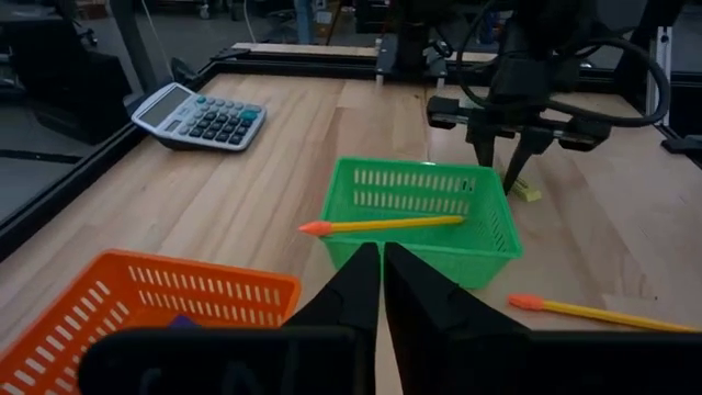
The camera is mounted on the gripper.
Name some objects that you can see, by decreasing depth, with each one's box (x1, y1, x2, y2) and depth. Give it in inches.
- black office chair: [261, 9, 298, 44]; 132.0 in
- calculator: [132, 82, 267, 151]; 18.7 in
- yellow pencil: [508, 294, 699, 332]; 11.1 in
- purple object: [168, 315, 200, 327]; 10.5 in
- yellow pencil: [298, 215, 464, 237]; 10.5 in
- orange plastic basket: [0, 250, 301, 395]; 10.3 in
- green plastic basket: [321, 158, 522, 289]; 10.2 in

